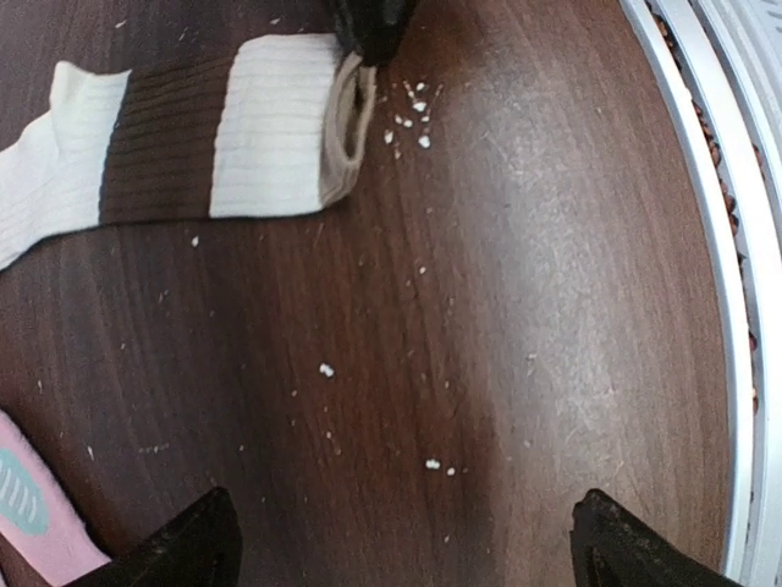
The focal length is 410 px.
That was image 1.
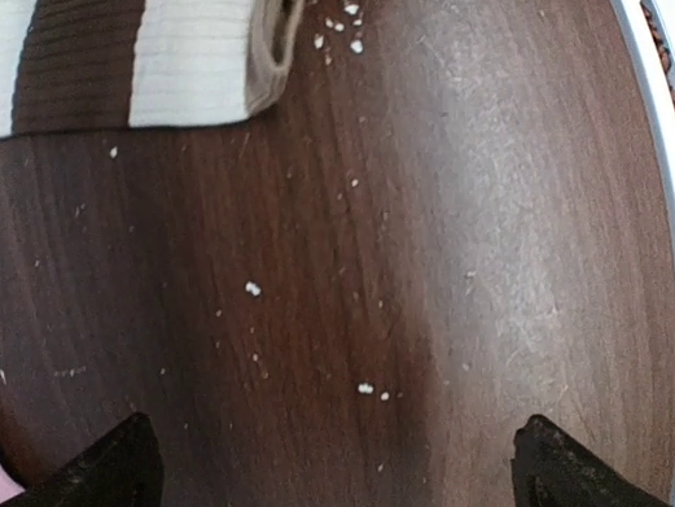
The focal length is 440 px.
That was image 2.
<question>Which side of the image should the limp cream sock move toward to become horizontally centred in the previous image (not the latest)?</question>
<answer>right</answer>
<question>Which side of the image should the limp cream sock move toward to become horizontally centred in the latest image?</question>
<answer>right</answer>
